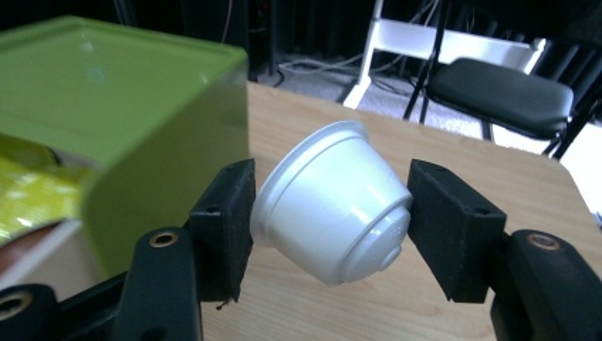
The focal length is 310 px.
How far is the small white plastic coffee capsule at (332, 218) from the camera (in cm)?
8.2
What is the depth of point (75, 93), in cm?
14.6
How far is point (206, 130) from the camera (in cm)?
16.8
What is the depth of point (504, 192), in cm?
30.8
